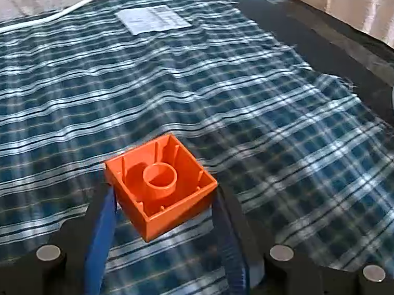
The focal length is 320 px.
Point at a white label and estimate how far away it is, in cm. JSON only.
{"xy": [151, 20], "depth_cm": 40.5}
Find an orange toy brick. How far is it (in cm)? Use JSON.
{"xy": [160, 185], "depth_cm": 12.1}
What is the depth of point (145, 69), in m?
0.310
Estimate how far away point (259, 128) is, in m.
0.254
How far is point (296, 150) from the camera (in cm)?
22.7
